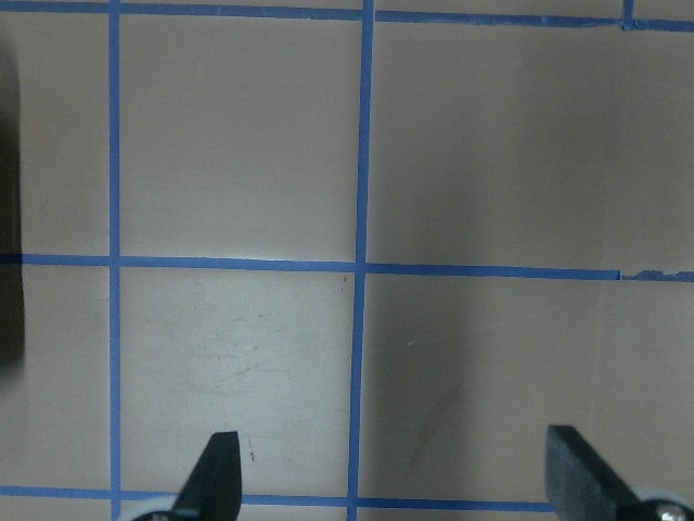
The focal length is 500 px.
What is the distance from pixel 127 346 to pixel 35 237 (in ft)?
0.452

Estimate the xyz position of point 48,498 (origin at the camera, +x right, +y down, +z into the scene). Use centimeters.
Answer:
(-30.8, 24.2, 50.5)

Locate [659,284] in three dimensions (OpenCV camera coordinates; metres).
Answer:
(0.300, 0.025, 0.487)

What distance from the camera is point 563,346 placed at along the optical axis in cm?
49.2

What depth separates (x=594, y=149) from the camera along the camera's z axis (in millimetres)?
476

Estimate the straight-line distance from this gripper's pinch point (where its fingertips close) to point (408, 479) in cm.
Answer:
38.2

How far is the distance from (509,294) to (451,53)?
0.772ft

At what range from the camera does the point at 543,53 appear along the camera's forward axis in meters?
0.469

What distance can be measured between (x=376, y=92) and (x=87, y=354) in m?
0.379

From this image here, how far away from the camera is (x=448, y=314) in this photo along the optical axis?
0.490 meters

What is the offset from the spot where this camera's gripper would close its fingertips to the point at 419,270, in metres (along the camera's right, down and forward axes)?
(0.053, -0.048, 0.326)

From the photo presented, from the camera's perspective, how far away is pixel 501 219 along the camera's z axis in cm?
48.2

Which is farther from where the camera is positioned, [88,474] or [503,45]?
[88,474]

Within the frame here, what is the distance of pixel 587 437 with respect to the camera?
0.499 metres

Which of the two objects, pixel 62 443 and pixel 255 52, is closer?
pixel 255 52

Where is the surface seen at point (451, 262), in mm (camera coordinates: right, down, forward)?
(97, 2, 486)

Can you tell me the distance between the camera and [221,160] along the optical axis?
47.8 cm

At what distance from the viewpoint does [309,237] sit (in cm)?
48.4

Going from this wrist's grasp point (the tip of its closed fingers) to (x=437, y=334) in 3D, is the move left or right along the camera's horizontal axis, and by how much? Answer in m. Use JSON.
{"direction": "right", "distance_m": 0.072}

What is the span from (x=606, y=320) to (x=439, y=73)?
28.8 centimetres

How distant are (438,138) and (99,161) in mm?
324

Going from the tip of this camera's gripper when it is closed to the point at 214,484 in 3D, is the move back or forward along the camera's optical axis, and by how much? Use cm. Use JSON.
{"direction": "back", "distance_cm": 4.1}

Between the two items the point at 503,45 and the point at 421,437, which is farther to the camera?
the point at 421,437

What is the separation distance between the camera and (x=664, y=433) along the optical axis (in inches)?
19.63

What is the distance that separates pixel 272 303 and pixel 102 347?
17.4 centimetres
